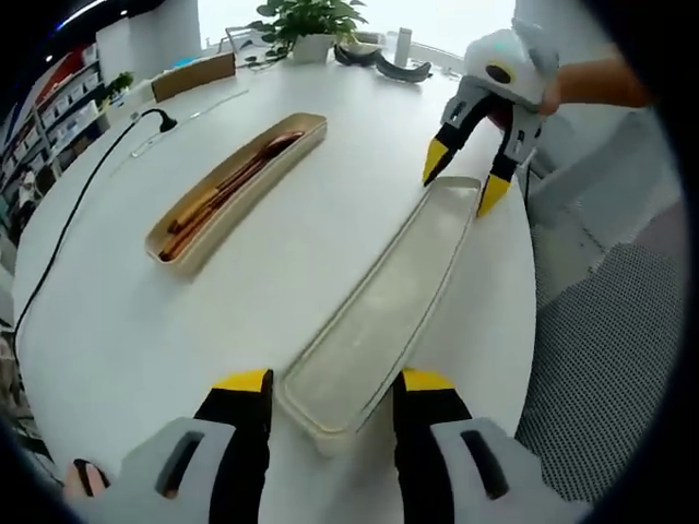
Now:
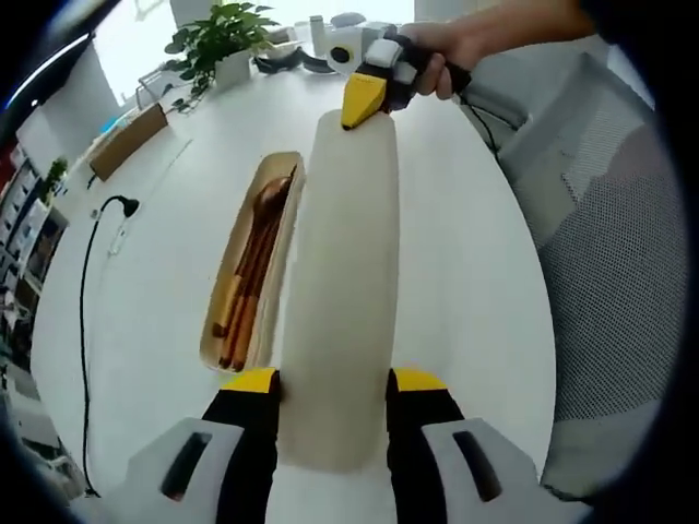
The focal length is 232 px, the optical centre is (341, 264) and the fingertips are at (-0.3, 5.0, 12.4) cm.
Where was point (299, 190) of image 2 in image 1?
[311, 146]
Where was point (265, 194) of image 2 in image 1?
[278, 139]
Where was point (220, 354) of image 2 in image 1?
[164, 246]
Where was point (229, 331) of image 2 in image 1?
[183, 230]
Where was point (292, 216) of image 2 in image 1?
[290, 163]
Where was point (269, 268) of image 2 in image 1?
[238, 191]
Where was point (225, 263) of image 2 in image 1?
[211, 177]
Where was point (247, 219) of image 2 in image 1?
[252, 152]
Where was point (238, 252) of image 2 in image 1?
[229, 173]
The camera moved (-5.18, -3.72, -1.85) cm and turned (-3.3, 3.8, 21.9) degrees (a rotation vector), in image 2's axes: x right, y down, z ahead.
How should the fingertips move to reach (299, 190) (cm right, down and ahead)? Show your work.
In image 1: (311, 146)
Lens distortion: too large to triangulate
Depth by eye ≈ 23.7 cm
Right of the camera ≈ -4.5 cm
Down from the camera ≈ -7.9 cm
From the fingertips = (right, down, depth) - fingertips = (-4.5, -7.9, 23.7) - (-0.3, 5.0, 12.4) = (-4.2, -12.9, 11.3) cm
Would closing now pinch that exact spot? no
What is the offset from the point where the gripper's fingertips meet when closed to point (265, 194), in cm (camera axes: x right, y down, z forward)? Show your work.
In image 1: (278, 139)
Lens distortion: too large to triangulate
Depth by eye ≈ 22.2 cm
Right of the camera ≈ -7.8 cm
Down from the camera ≈ -7.2 cm
From the fingertips = (right, down, depth) - fingertips = (-7.8, -7.2, 22.2) - (-0.3, 5.0, 12.4) = (-7.5, -12.2, 9.8) cm
Would closing now pinch that exact spot? no
